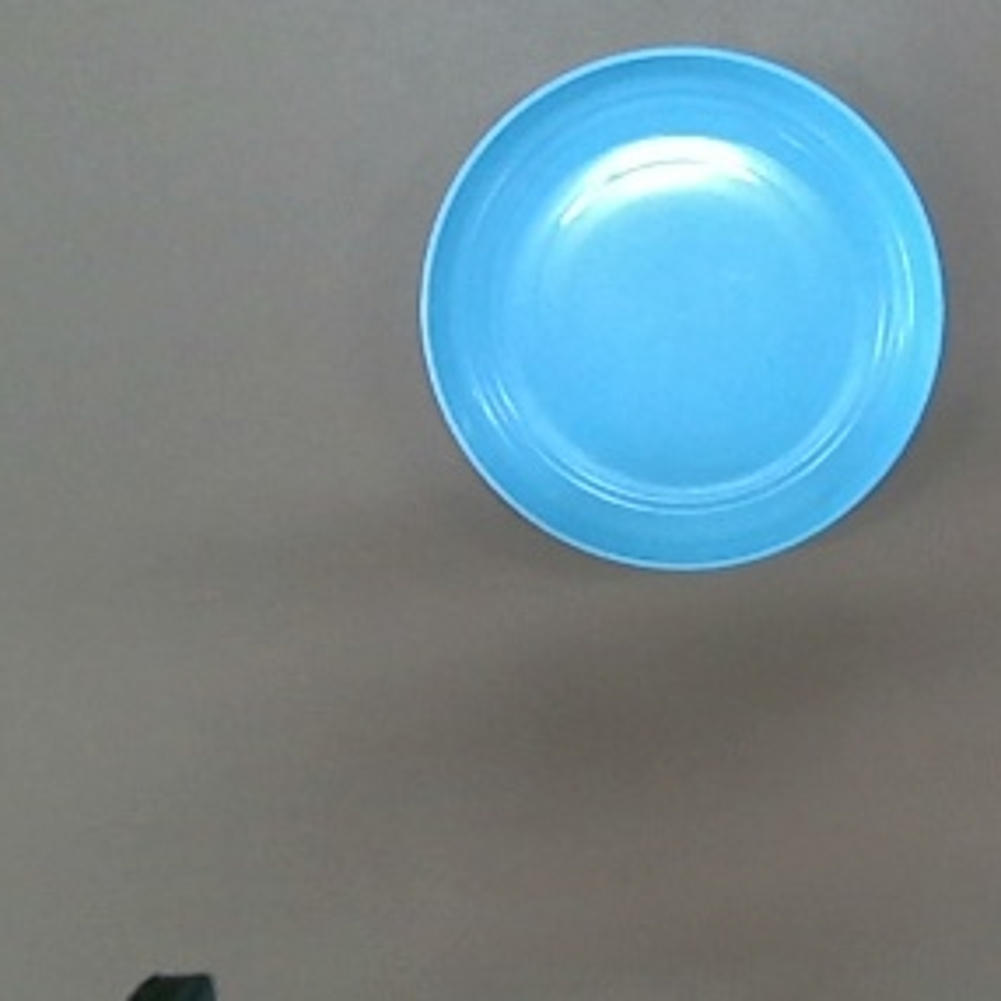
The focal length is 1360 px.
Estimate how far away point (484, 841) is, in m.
0.583
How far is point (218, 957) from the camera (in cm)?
59.0
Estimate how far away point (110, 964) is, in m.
0.589
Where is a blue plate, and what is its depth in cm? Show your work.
Position in the image: (684, 292)
Edge pixels: (498, 124), (867, 493)
Size in pixels = sqrt((867 - 498)^2 + (493 - 124)^2) = 522 px
True size: about 19.7 cm
Distance = focal length * true size / size in pixels = 1360 * 19.7 / 522 = 51.3 cm
